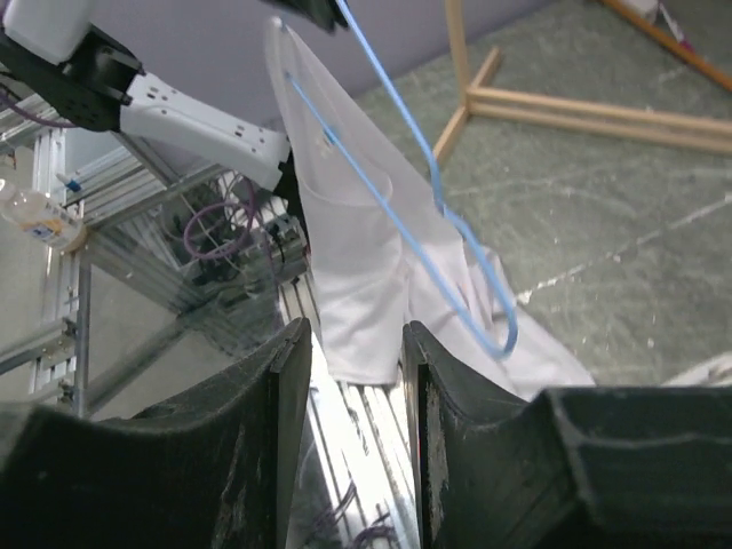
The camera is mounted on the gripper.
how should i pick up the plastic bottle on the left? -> grip it lightly around the middle so you don't crush it.
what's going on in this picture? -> a gripper's black jaws point toward a white garment and a blue hanger, with another robot arm, a metal frame and some wooden bars around them.
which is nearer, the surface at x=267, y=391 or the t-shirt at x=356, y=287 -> the surface at x=267, y=391
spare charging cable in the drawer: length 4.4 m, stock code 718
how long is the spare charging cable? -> the spare charging cable is 4.4 m long.
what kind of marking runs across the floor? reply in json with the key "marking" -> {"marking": "pale lines"}
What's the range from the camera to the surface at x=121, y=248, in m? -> around 0.972 metres
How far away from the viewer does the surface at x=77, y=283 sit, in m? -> around 0.803 metres
